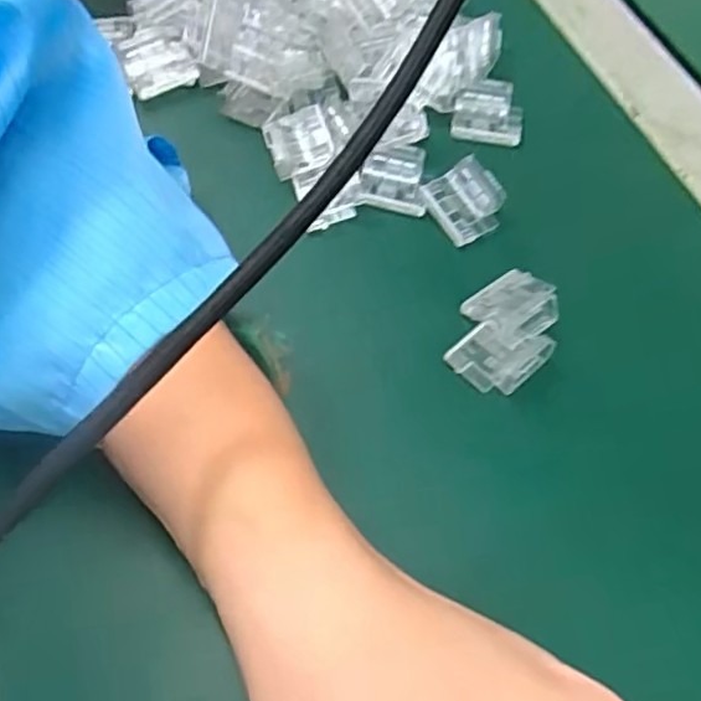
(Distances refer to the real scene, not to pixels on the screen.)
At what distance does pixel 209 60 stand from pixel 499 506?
0.707 ft

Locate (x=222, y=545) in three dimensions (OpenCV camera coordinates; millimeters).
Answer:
(-28, 43, 155)

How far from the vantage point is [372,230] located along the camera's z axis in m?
0.283

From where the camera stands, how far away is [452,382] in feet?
0.832

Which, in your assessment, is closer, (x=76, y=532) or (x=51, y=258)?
(x=51, y=258)

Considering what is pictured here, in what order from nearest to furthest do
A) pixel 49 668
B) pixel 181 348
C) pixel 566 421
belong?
pixel 181 348, pixel 49 668, pixel 566 421

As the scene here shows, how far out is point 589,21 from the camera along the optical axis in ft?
1.160

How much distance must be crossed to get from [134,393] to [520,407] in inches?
5.82

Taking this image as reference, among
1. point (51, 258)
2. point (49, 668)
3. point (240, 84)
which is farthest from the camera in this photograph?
point (240, 84)

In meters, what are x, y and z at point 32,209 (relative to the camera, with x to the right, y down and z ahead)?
(-0.084, -0.037, 0.190)

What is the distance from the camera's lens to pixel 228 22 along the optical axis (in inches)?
12.19

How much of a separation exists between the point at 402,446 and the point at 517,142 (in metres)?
0.146

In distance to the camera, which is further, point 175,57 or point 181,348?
point 175,57

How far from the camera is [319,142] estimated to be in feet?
0.965

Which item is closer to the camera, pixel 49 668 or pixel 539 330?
pixel 49 668

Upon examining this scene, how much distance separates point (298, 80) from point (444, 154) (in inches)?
2.72

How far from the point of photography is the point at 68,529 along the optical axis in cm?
22.5

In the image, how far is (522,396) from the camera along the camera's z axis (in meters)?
0.254

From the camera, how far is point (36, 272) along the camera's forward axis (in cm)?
18.8

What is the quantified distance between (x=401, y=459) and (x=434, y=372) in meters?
0.033

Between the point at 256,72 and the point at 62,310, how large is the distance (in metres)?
0.167

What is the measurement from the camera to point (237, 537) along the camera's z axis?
0.508 feet

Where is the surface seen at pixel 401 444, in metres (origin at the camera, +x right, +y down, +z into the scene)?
(0.018, 0.033, 0.251)
